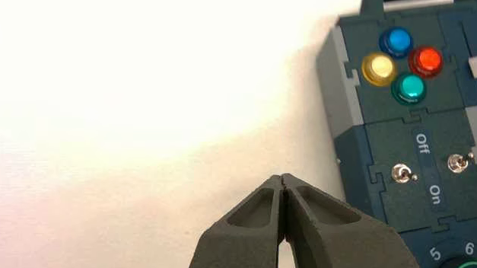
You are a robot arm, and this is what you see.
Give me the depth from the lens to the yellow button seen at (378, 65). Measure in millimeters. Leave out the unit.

297

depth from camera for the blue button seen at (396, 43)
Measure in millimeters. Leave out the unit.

302

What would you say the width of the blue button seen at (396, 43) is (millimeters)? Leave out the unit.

28

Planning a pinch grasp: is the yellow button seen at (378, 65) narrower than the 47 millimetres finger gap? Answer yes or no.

Yes.

